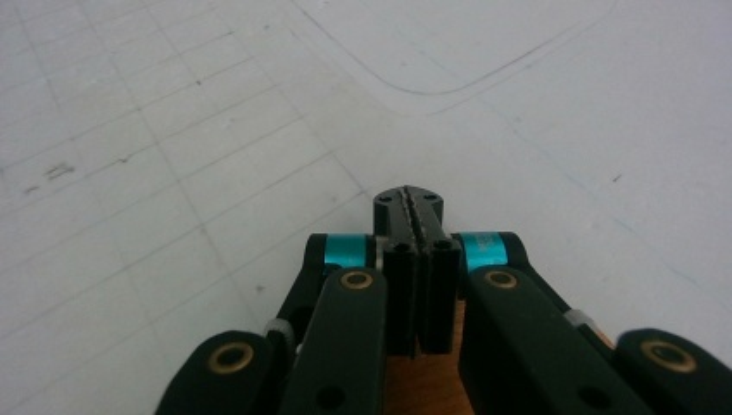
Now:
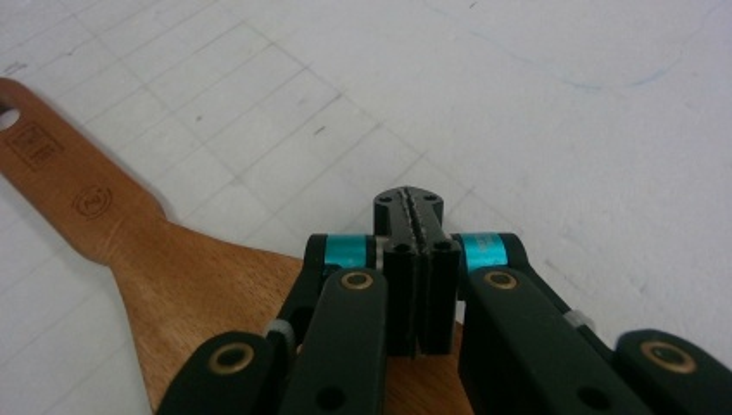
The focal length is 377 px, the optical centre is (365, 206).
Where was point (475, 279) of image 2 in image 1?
on the gripper
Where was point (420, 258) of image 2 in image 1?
on the gripper
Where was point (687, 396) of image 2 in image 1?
on the gripper
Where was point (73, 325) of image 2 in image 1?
out of view
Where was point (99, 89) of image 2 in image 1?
[147, 219]
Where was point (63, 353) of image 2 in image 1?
out of view
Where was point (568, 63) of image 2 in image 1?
out of view
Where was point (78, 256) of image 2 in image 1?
out of view
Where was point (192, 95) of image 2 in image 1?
[257, 253]
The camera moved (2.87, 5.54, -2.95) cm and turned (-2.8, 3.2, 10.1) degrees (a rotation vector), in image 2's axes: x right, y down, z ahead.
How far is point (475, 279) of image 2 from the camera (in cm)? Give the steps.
In image 1: it moves with the camera, so can't triangulate
Depth ≈ 6.8 cm
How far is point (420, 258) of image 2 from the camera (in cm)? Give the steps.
In image 1: it moves with the camera, so can't triangulate
Depth ≈ 7.5 cm
